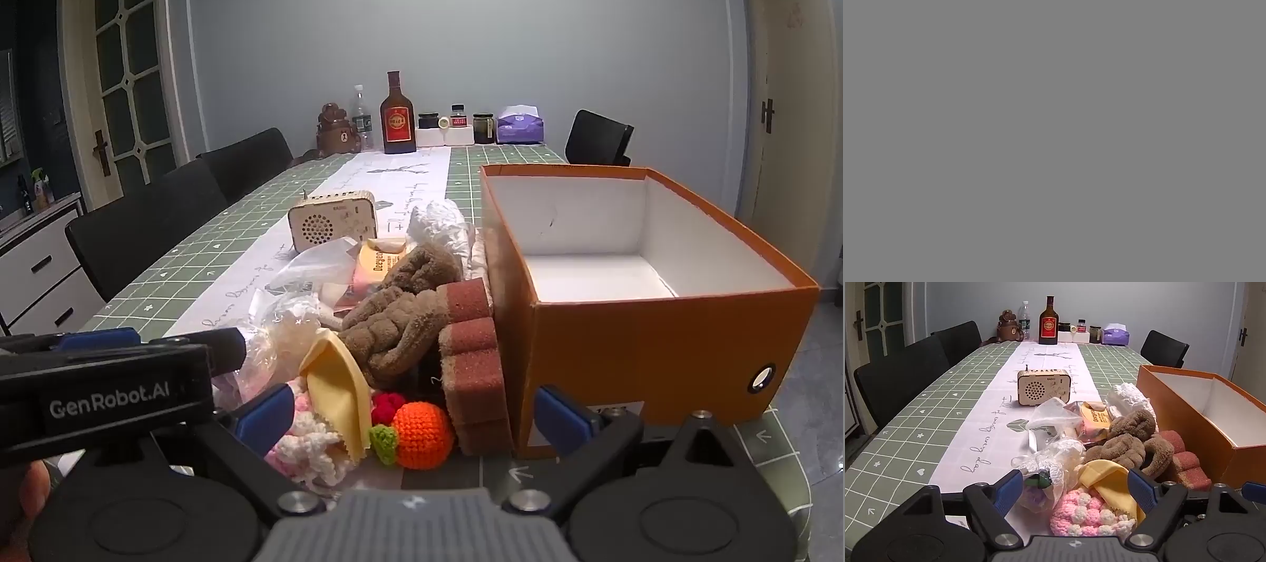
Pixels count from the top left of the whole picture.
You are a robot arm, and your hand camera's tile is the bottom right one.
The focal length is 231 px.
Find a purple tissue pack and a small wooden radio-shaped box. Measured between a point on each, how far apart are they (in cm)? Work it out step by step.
Purple tissue pack: at (1116, 335), depth ≈ 121.4 cm
Small wooden radio-shaped box: at (1043, 387), depth ≈ 49.0 cm
Difference in the image plane ≈ 49.9 cm
Depth difference = 121.4 - 49.0 = 72.4 cm
Distance = √(difference in the image plane² + depth difference²) = √(49.9² + 72.4²) = 87.9 cm
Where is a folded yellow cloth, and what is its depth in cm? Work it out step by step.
Position in the image: (1108, 477)
Opposite edges: (1105, 501), (1128, 470)
Span in the image = √((1128 - 1105)² + (501 - 470)²) = 39 px
Real span ≈ 4.2 cm
Distance from the camera = focal length × real span / span in the image = 231 × 4.2 / 39 = 24.9 cm
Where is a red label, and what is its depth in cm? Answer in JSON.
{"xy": [1048, 321], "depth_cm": 107.2}
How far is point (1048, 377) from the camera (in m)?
0.484
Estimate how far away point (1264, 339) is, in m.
1.876
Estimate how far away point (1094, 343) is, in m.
1.260
